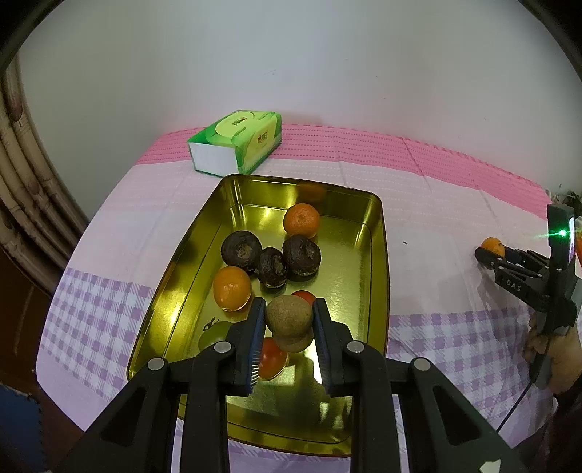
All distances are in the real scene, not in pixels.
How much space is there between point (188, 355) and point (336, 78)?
0.496m

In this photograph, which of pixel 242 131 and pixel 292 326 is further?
pixel 242 131

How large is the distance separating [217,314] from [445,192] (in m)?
0.383

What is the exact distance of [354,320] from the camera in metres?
0.192

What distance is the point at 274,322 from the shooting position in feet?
0.338

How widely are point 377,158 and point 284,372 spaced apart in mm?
362

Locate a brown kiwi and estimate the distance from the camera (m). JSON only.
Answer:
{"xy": [288, 316], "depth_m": 0.101}

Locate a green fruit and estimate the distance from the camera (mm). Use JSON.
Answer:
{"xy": [213, 333], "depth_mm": 154}

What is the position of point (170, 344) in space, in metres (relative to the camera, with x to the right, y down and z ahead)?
(-0.111, 0.090, 0.172)

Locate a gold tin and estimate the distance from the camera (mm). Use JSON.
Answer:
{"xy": [378, 255], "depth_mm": 198}

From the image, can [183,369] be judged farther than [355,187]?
No

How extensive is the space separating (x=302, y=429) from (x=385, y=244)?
0.170m

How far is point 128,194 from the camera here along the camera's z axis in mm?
309

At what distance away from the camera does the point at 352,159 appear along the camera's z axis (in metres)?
0.349

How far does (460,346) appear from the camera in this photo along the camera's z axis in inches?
6.48

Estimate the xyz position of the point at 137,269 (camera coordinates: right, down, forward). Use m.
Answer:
(-0.181, 0.026, 0.222)

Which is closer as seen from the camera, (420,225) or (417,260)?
(417,260)

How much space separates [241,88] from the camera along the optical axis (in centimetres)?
37.3

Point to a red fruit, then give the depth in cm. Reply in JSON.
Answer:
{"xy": [272, 357], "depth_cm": 15.0}

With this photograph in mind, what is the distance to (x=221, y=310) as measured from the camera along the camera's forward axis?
0.197 meters

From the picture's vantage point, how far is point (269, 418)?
14.1 centimetres
